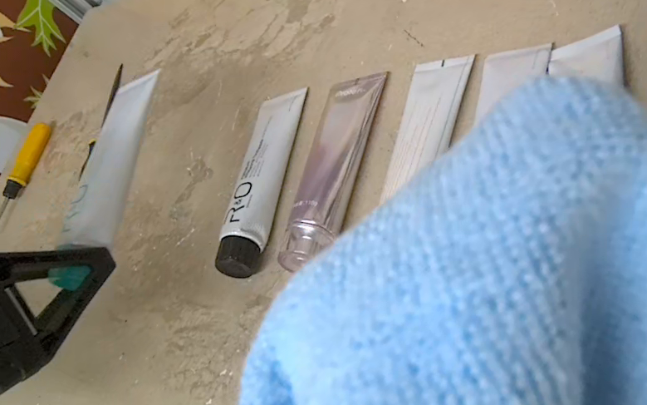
Q: Find the depth of pixel (451, 248). Measure in centimetres. Roughly is fine.
A: From where the picture was taken, pixel (451, 248) is about 7cm away.
Q: Find the depth of the blue microfibre cloth at (496, 384). Measure in centimetres. Roughly is fine.
A: From where the picture was taken, the blue microfibre cloth at (496, 384) is about 6cm away.
Q: Find the depth of pixel (47, 171). Measure in centimetres. Roughly is fine.
A: From where the picture was taken, pixel (47, 171) is about 70cm away.
Q: Find the depth of pixel (560, 235). Measure in centimetres. Roughly is fine.
A: From where the picture was taken, pixel (560, 235) is about 6cm away.
Q: Find the depth of pixel (7, 264). Measure in centimetres. Roughly is fine.
A: From where the picture was taken, pixel (7, 264) is about 36cm away.
Q: Find the depth of pixel (218, 143). Measure in centimetres. Roughly is fine.
A: From where the picture was taken, pixel (218, 143) is about 54cm away.
Q: Camera-to-pixel (403, 99) range, in centimetres? Roughly is fine.
A: From the lens, pixel (403, 99) is about 43cm away.
Q: Can you measure the blue microfibre cloth at (496, 384) to pixel (403, 99), in centimetres? Roughly is fine.
A: The real-world distance between the blue microfibre cloth at (496, 384) and pixel (403, 99) is approximately 38cm.
